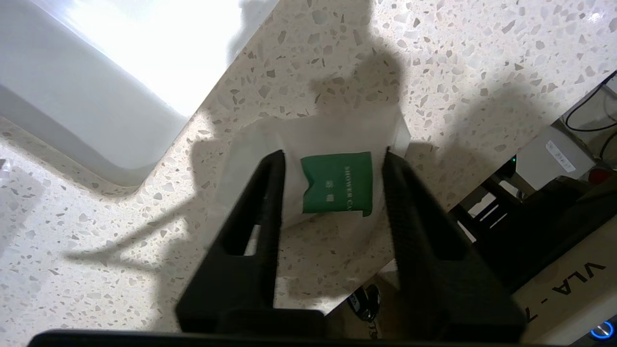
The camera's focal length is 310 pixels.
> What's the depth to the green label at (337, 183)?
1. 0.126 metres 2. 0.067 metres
1. 0.126 metres
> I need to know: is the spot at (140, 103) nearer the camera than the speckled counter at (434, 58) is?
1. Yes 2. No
2. No
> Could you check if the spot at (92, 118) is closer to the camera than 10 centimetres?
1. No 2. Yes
1. No
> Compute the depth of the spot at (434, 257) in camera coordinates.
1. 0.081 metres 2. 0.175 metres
1. 0.081 metres
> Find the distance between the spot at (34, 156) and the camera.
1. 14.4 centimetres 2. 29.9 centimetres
1. 14.4 centimetres
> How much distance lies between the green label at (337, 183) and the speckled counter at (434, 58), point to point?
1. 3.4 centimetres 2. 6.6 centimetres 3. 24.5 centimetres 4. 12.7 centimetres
2. 6.6 centimetres
